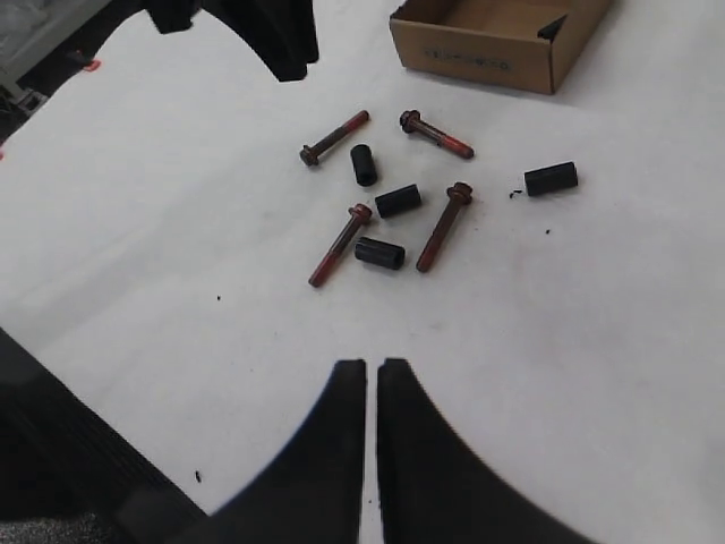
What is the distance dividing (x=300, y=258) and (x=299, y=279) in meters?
0.019

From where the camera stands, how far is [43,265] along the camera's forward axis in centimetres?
54.4

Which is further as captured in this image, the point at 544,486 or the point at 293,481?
the point at 544,486

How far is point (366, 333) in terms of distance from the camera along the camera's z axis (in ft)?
1.273

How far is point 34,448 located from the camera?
416mm

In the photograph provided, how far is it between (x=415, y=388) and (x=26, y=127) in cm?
77.0

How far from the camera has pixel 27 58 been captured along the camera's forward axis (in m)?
2.411

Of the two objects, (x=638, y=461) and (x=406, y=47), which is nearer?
(x=638, y=461)

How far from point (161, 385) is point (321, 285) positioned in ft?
0.468

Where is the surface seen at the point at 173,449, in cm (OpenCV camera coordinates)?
(-13.6, 14.0, 38.7)

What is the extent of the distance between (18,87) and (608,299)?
108.63 inches

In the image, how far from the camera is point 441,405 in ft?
1.127

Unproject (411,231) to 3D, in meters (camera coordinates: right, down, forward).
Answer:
(0.033, -0.013, 0.424)

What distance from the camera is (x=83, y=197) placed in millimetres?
585

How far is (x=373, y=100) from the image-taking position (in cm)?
52.1

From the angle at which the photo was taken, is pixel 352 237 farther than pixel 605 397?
Yes

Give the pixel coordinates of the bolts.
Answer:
[341,243]

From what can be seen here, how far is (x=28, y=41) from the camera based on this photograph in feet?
7.953
